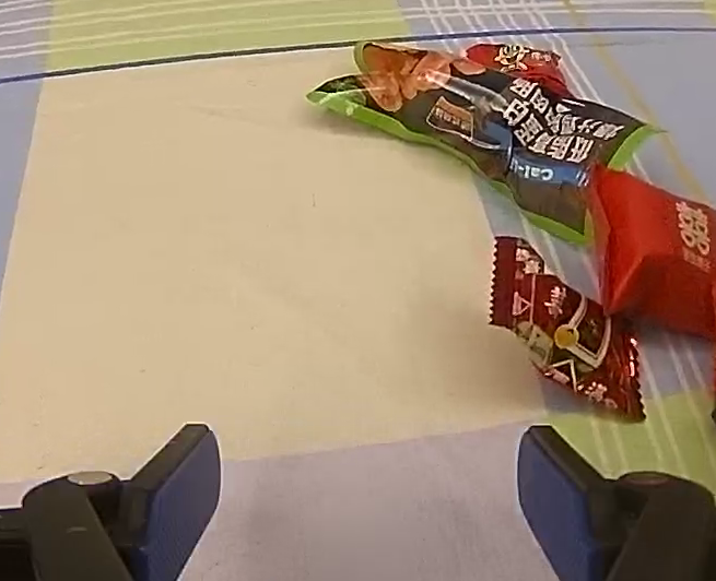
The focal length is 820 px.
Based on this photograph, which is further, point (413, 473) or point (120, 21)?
point (120, 21)

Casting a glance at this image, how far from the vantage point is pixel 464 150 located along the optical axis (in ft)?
0.836

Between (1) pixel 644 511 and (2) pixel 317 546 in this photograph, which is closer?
(1) pixel 644 511

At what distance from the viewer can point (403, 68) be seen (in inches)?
10.59

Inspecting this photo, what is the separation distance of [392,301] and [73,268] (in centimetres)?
9.4

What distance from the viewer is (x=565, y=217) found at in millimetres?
239

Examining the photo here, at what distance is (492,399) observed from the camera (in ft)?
0.672

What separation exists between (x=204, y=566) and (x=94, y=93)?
18.6 centimetres

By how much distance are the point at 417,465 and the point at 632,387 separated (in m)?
0.059

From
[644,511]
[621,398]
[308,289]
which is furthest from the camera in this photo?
[308,289]

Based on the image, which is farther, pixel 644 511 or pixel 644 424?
pixel 644 424

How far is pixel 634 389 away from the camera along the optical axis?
0.202 metres

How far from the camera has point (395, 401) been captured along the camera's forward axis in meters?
0.204

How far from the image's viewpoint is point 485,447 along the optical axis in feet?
0.643

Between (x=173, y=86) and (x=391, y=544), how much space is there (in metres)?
0.188

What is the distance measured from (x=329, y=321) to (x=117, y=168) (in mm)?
95

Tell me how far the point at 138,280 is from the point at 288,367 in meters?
0.053

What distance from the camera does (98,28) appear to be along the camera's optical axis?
317 millimetres

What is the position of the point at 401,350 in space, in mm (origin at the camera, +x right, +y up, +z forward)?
(11, -16, 215)

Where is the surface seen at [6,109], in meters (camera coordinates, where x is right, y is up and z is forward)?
(-0.132, 0.066, 0.282)

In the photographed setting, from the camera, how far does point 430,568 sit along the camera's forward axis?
6.88 inches

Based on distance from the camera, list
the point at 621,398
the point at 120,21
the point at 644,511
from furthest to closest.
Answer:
the point at 120,21 > the point at 621,398 > the point at 644,511

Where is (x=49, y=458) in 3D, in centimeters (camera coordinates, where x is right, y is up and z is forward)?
(-7.6, -4.2, 19.1)
